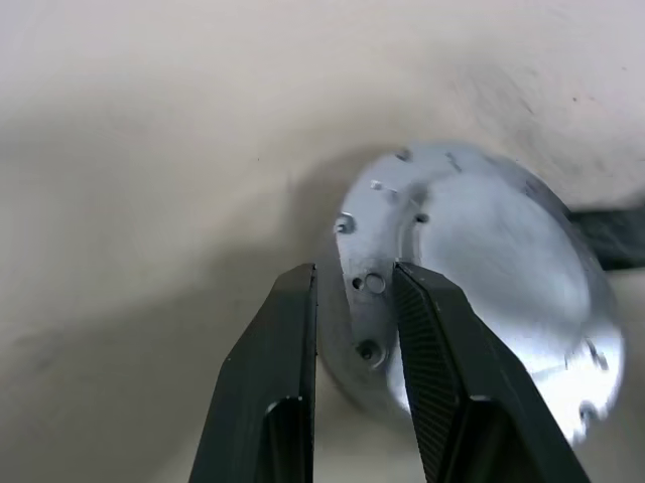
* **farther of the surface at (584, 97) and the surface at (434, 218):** the surface at (584, 97)
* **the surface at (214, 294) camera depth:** 11.8 cm
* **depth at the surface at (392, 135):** 16.9 cm
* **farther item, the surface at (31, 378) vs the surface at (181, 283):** the surface at (181, 283)
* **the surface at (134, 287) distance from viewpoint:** 11.1 cm
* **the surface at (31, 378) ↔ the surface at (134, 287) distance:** 3.2 cm
